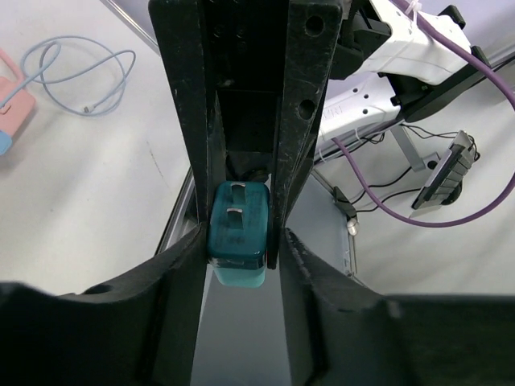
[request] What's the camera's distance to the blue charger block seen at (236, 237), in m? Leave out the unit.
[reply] 0.141
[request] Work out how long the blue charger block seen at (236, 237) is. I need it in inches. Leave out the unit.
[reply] 2.0
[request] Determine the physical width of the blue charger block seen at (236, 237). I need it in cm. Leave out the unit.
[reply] 2.6
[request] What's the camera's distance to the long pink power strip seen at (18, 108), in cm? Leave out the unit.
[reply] 35.7
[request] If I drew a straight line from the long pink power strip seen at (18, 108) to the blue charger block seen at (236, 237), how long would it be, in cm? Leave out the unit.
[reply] 36.1
